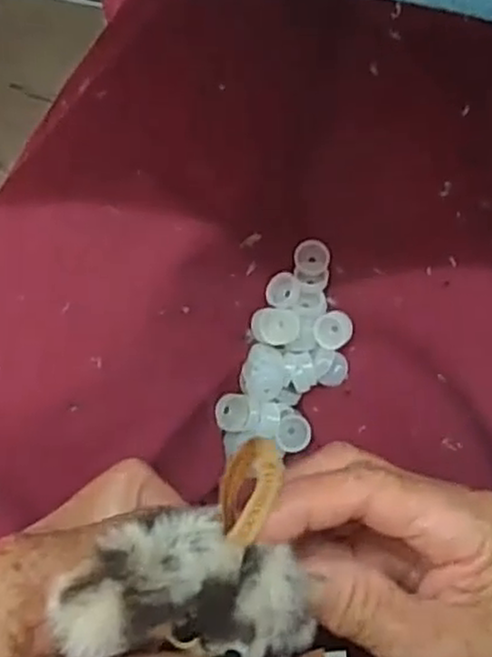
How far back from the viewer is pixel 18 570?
21.5cm

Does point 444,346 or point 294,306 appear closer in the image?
point 444,346

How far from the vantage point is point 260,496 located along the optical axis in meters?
0.229

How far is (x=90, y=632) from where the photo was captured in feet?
0.666

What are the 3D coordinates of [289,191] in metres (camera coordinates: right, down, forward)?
(0.020, -0.064, 0.335)

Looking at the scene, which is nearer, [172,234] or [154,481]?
[154,481]

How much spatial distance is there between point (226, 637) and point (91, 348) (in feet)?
0.391

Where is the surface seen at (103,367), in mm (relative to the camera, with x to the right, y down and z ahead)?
(-55, 14, 294)

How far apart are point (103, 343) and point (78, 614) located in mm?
114

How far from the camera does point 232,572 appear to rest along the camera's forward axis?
22.4cm

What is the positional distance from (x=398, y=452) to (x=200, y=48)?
196 millimetres

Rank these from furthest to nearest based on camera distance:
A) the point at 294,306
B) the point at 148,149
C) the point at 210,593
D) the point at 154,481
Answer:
the point at 294,306, the point at 148,149, the point at 154,481, the point at 210,593

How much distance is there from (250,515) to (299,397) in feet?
0.416

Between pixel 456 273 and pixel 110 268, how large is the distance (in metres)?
0.145

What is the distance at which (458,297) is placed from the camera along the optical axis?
0.306m

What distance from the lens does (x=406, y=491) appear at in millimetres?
237

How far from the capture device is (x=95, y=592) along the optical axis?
203 millimetres

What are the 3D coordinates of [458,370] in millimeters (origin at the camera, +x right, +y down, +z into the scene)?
(91, 18, 308)

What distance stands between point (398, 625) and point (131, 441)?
0.125 meters

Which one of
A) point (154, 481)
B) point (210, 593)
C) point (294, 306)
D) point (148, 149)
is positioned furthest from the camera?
point (294, 306)

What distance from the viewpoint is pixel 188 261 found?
0.297 metres

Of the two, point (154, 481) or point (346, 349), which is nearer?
point (154, 481)

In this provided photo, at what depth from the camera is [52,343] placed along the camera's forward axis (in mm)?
296
